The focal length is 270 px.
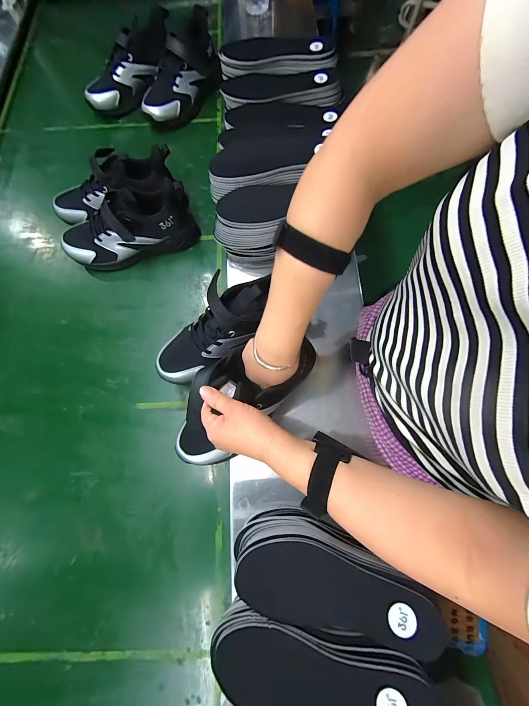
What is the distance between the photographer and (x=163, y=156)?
48.1 centimetres

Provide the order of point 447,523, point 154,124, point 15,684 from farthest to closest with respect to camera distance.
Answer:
point 154,124 > point 15,684 > point 447,523

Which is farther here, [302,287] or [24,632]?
[24,632]

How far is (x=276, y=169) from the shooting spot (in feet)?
1.48

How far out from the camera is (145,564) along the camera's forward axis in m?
0.40

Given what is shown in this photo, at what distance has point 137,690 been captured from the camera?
366 millimetres

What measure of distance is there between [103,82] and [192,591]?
972 millimetres

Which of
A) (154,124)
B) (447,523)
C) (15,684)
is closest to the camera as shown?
(447,523)

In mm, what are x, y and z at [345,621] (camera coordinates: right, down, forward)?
(86, 284, 291)

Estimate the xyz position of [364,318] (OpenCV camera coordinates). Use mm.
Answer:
(157, -55, 433)

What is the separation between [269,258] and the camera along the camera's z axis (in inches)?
20.15

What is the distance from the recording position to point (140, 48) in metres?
0.57

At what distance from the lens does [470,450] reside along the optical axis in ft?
0.55

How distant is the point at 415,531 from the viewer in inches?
8.51

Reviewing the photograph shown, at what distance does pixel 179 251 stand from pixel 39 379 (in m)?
0.34

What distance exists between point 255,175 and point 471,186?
1.200 ft

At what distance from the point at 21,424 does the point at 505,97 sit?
0.67 m

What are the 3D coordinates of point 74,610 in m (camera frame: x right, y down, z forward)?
(-0.268, 0.363, 0.388)

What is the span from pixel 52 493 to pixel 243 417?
364 mm

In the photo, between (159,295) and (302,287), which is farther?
(159,295)

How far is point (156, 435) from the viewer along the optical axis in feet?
1.50

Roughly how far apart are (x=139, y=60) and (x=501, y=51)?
2.476ft

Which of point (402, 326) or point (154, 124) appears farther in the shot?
point (154, 124)
